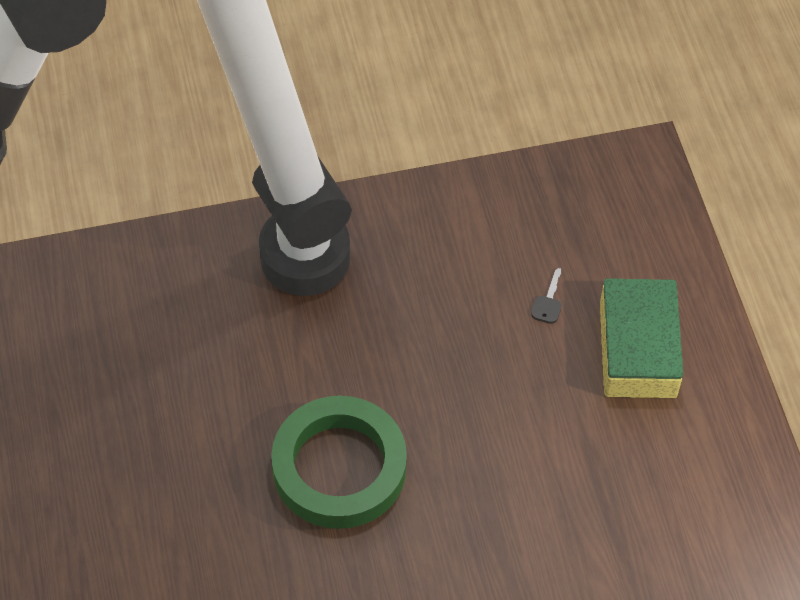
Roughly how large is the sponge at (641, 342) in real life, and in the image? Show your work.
Real span ≈ 10.4 cm
Edge pixels: (638, 279), (644, 396)
Span in pixels = √((644 - 638)² + (396 - 279)²) = 117 px
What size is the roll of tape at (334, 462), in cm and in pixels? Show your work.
Real span ≈ 11.0 cm
Edge pixels: (272, 462), (405, 462)
Span in pixels = 405 - 272 = 133 px
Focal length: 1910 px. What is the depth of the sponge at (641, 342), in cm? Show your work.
Distance from the camera = focal length × real span / span in pixels = 1910 × 10.4 / 117 = 169.8 cm
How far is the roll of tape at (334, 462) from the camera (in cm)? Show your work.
Distance from the camera = focal length × real span / span in pixels = 1910 × 11.0 / 133 = 158.0 cm
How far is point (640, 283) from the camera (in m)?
1.653
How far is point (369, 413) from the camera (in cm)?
160.0
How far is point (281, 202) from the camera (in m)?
1.594
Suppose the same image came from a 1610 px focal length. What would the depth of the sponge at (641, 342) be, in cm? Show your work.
Distance from the camera = focal length × real span / span in pixels = 1610 × 10.4 / 117 = 143.1 cm
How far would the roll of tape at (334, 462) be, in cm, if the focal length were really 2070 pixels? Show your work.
Distance from the camera = focal length × real span / span in pixels = 2070 × 11.0 / 133 = 171.2 cm
